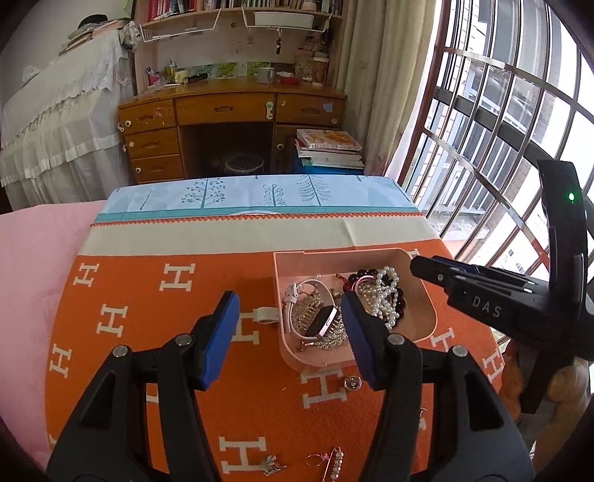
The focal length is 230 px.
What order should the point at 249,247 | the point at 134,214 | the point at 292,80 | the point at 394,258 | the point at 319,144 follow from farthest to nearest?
the point at 292,80 → the point at 319,144 → the point at 134,214 → the point at 249,247 → the point at 394,258

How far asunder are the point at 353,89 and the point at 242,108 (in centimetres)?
55.0

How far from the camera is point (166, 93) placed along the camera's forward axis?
878 millimetres

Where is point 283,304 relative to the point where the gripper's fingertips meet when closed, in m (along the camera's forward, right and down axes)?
(0.087, -0.007, 0.036)

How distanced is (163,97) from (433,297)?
1239 millimetres

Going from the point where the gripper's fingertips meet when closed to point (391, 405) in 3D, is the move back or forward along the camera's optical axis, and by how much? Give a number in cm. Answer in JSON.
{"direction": "back", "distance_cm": 8.7}

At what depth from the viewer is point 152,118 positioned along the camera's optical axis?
2.910ft

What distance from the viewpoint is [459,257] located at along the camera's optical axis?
0.646 meters

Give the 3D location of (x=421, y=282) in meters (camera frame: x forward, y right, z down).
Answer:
(0.237, 0.158, 0.061)

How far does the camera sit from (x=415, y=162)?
2.896ft

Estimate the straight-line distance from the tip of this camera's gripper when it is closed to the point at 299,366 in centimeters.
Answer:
10.4

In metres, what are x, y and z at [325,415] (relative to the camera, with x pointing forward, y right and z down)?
(0.169, 0.034, 0.180)

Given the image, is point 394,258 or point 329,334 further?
point 394,258

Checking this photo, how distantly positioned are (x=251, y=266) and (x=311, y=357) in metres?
0.141

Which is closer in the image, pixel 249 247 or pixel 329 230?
pixel 249 247

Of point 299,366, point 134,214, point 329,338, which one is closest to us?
point 299,366

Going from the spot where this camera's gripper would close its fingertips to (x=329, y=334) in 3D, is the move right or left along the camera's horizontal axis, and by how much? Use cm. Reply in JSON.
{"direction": "right", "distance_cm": 4.1}

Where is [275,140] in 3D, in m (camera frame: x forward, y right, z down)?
(1.087, -0.076, -0.466)

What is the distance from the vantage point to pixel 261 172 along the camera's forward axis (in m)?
1.312

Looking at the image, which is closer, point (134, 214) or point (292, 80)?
point (134, 214)

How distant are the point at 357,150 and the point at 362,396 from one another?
2.893ft

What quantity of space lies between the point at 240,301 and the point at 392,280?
0.190 m

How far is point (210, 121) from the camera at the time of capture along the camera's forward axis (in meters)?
0.968

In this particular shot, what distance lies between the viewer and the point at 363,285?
0.269 m

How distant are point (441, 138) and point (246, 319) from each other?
0.920m

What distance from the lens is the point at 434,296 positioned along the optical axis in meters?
0.275

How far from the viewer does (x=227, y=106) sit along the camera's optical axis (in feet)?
3.058
